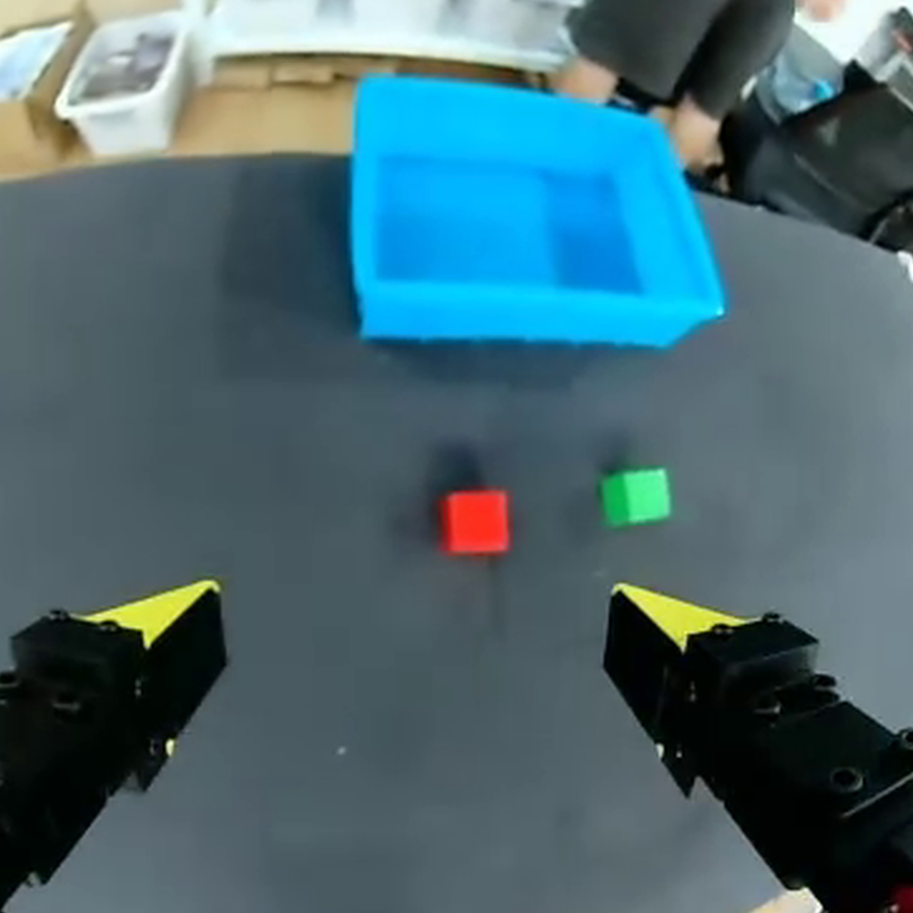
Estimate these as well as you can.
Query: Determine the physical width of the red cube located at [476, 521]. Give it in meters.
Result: about 0.038 m
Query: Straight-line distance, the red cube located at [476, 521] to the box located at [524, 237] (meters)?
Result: about 0.207 m
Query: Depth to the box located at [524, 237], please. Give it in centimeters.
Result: about 36.4 cm
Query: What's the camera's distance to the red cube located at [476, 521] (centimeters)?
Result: about 27.3 cm
